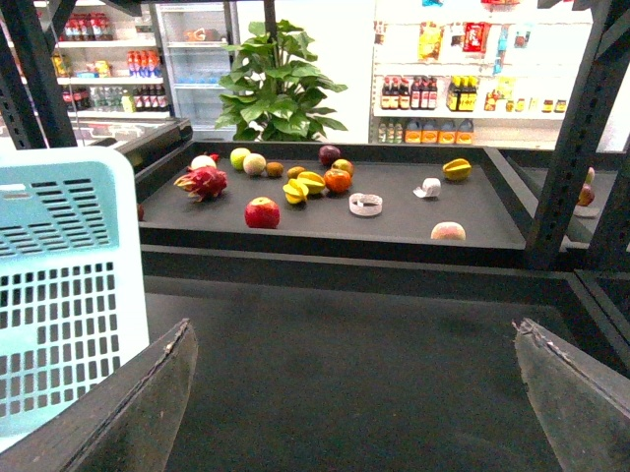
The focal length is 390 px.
The basket @ (69, 286) sits 46.1 centimeters from the camera.
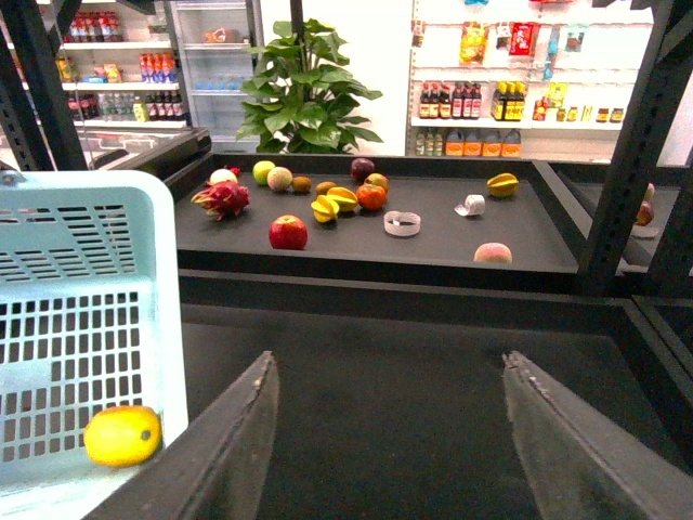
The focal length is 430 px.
The basket @ (88, 270) sits 48.1 centimeters from the camera.
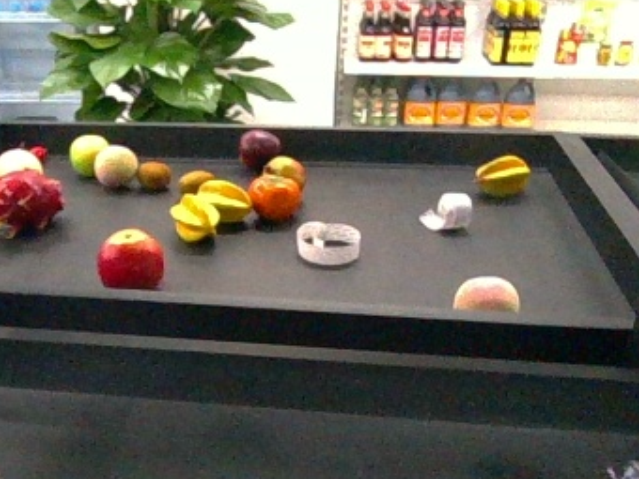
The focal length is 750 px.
The spot at pixel (151, 278) sits 102.6 centimeters from the camera.
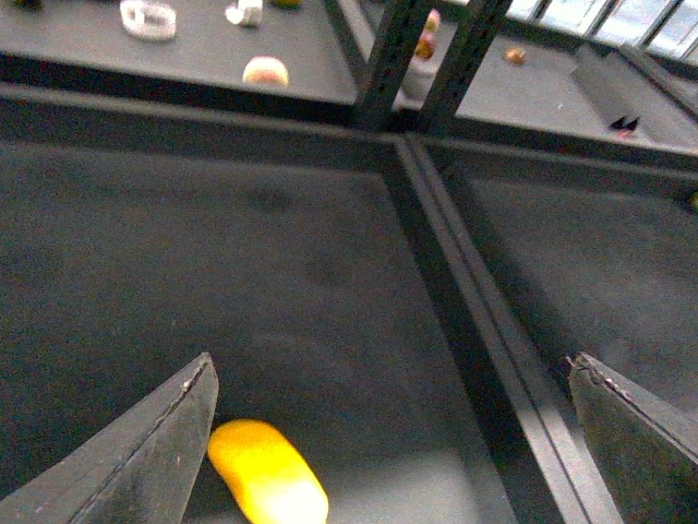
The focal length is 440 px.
The black frame rail @ (457, 294) sits 54.2 centimeters from the camera.
